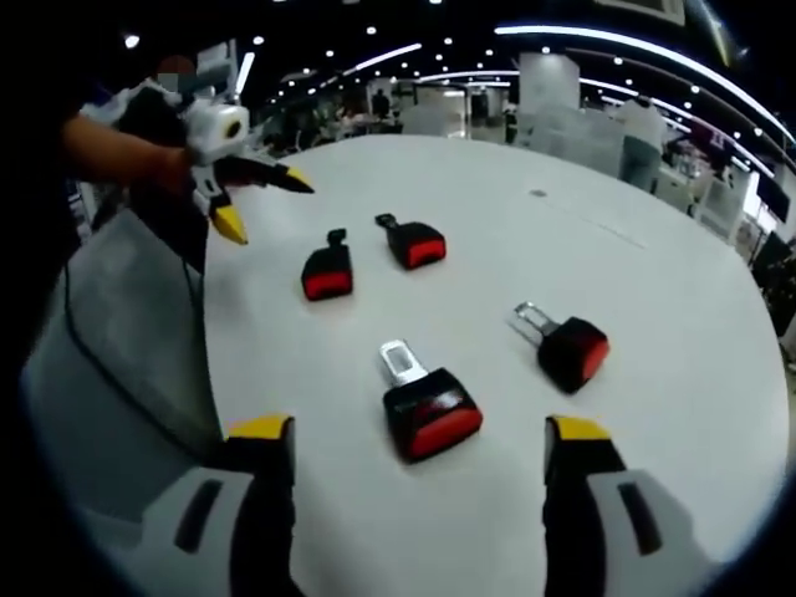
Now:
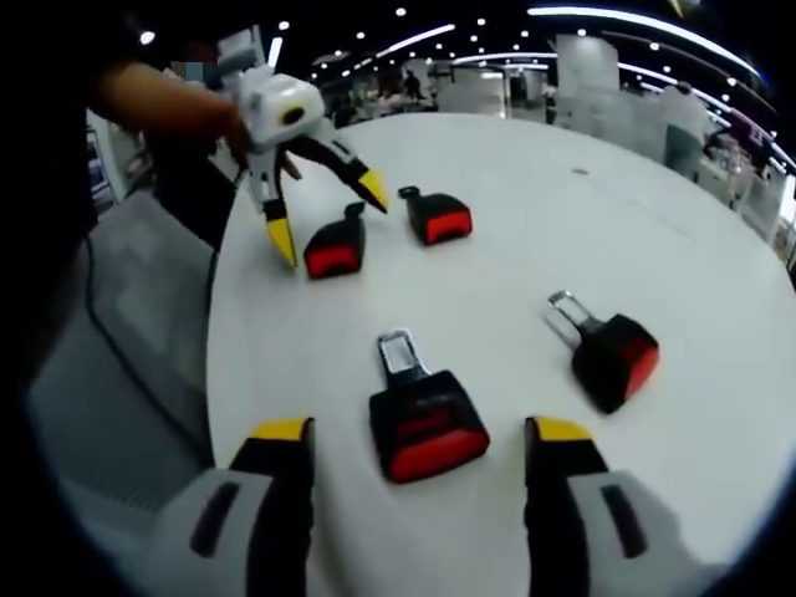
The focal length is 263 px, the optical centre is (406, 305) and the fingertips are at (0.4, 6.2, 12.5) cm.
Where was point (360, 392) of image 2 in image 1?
[367, 392]
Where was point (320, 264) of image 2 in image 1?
[316, 288]
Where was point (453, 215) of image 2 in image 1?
[431, 243]
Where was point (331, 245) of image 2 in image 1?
[324, 271]
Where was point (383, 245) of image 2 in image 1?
[369, 269]
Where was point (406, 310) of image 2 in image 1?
[397, 323]
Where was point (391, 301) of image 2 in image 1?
[383, 317]
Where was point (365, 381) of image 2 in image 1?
[370, 383]
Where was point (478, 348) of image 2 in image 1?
[461, 350]
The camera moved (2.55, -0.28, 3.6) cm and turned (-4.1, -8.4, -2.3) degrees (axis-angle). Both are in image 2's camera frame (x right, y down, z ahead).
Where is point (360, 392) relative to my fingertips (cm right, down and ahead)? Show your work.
Same point in image 1: (367, 392)
Lens distortion: small
Corrected for the turn = (367, 392) rotated by (4.1, 8.4, 2.3) degrees = (403, 370)
Disparity in x = 403 - 360 = 43 px
Pixels from centre = 403 - 406 = -3 px
Depth = (focal length * move right - pixels from centre * move ahead) / disparity = (263 * 2.55 - (-3) * 3.6) / 43 = (670.65 - (-10.8)) / 43 = 681.45 / 43 = 15.8 cm
Right of the camera ~ -3.0 cm
Down from the camera ~ 5.5 cm
From the fingertips = (right, down, depth) - fingertips = (-3.0, 5.5, 15.8) - (0.4, 6.2, 12.5) = (-3.4, -0.7, 3.3) cm
Between the fingers? no
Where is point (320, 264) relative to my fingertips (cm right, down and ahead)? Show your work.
Same point in image 1: (316, 288)
Lens distortion: small
Corrected for the turn = (316, 288) rotated by (4.1, 8.4, 2.3) degrees = (358, 267)
Disparity in x = 358 - 320 = 38 px
Pixels from centre = 358 - 406 = -48 px
Depth = (focal length * move right - pixels from centre * move ahead) / disparity = (263 * 2.55 - (-48) * 3.6) / 38 = (670.65 - (-172.8)) / 38 = 843.45 / 38 = 22.2 cm
Right of the camera ~ -7.6 cm
Down from the camera ~ -3.6 cm
From the fingertips = (right, down, depth) - fingertips = (-7.6, -3.6, 22.2) - (0.4, 6.2, 12.5) = (-8.0, -9.8, 9.7) cm
Between the fingers? no
